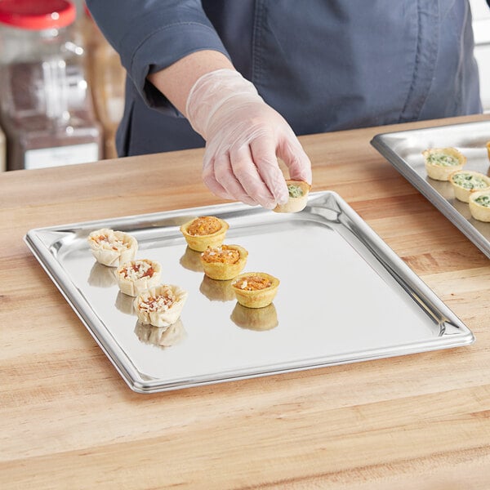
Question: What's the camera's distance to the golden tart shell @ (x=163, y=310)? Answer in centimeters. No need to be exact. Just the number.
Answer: 121

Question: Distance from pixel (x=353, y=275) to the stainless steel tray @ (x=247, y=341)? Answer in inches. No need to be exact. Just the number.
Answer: 6

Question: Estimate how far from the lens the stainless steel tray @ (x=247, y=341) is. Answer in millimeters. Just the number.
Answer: 1210

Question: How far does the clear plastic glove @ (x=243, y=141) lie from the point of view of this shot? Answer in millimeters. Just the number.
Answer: 1325

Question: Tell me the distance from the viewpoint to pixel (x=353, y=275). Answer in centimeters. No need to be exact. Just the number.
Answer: 132

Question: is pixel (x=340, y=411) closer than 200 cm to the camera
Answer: Yes.

